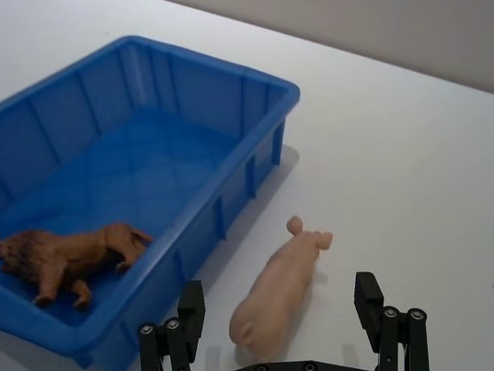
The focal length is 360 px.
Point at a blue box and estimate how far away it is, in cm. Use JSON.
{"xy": [206, 58], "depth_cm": 31.4}
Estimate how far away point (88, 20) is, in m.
0.511
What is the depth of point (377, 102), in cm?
41.4
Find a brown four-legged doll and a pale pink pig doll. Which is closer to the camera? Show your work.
Brown four-legged doll: pixel (63, 255), depth ≈ 21.4 cm
Pale pink pig doll: pixel (275, 291), depth ≈ 19.2 cm
Comparison: 19.2 < 21.4
Closer: pale pink pig doll
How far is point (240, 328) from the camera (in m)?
0.180
